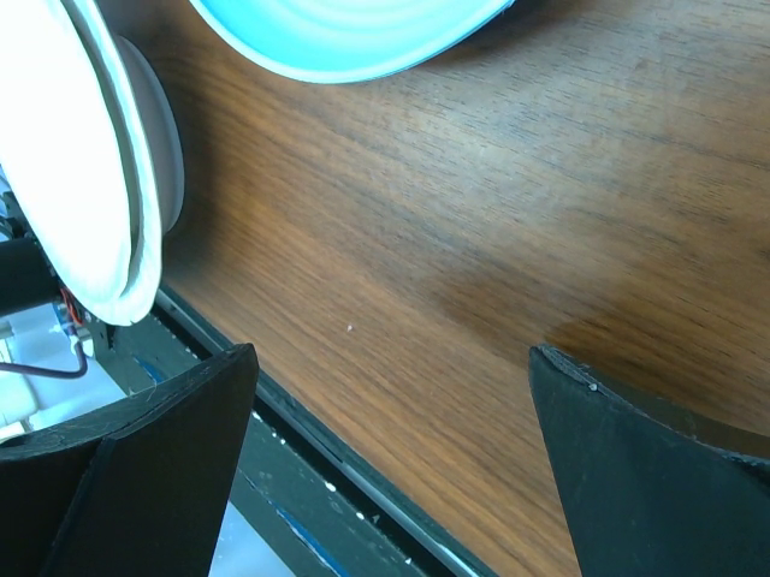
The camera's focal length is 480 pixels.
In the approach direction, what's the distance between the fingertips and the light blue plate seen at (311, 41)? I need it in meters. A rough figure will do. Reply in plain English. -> Along the tool axis, the light blue plate seen at (311, 41) sits beyond the tool tip by 0.08 metres.
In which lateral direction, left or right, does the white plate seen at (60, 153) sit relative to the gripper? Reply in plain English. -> To center on the white plate seen at (60, 153), the arm must translate left.
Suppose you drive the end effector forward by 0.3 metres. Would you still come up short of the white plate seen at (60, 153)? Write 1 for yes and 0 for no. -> 0
